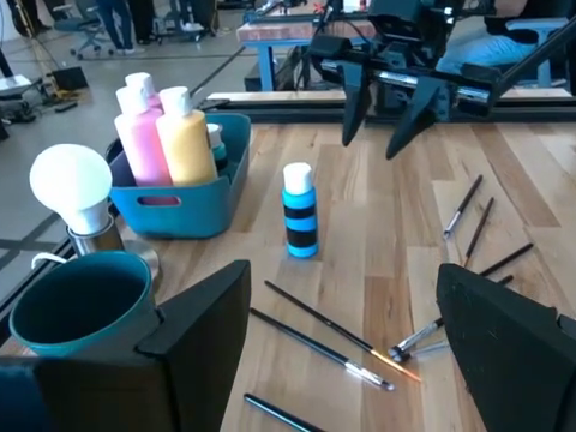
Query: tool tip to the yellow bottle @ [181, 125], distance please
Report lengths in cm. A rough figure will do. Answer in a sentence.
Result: The separation between the fingertips and the yellow bottle @ [181, 125] measures 33 centimeters.
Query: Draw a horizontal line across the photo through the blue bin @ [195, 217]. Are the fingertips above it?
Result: No.
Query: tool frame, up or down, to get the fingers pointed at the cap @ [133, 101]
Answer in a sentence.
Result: In the end effector's frame, pointing straight at the cap @ [133, 101] requires the gripper to move up.
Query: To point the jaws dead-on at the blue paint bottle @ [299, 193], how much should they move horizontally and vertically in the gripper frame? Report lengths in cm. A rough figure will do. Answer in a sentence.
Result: The alignment correction needed for the blue paint bottle @ [299, 193] in the gripper frame is 2 centimeters to the left and 5 centimeters down.
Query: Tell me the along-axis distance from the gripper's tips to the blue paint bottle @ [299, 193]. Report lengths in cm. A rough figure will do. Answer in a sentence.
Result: Along where the gripper points, the separation between its tips and the blue paint bottle @ [299, 193] is 26 centimeters.
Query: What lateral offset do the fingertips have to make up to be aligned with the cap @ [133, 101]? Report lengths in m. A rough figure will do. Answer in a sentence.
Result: The lateral offset of the cap @ [133, 101] from the gripper fingertips is 0.19 meters to the left.
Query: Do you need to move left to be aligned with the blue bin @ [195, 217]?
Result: Yes.
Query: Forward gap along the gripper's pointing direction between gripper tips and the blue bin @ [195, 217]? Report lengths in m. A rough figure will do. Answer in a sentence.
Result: Along where the gripper points, the separation between its tips and the blue bin @ [195, 217] is 0.30 meters.
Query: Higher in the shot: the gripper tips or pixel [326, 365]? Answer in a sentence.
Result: The gripper tips are higher in the shot.
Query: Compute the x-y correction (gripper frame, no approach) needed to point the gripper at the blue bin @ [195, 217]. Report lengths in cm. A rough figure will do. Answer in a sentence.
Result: The in-plane displacement from the gripper axis to the blue bin @ [195, 217] amounts to 14 centimeters to the left and 9 centimeters down.
